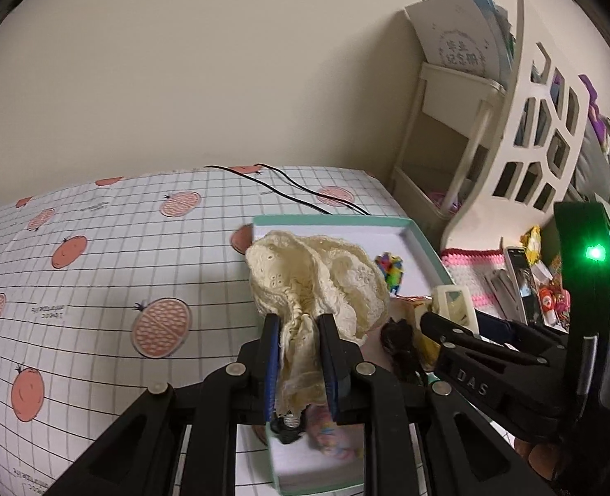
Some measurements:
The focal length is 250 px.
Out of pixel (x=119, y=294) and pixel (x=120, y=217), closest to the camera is pixel (x=119, y=294).
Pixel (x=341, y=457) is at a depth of 0.145 m.
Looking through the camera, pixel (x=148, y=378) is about 0.169 m away.
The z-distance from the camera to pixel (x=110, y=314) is 0.204 m.
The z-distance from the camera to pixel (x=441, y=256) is 0.361 m.
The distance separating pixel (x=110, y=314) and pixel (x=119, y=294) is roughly 0.028 m.
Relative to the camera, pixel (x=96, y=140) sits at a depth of 0.357 m.
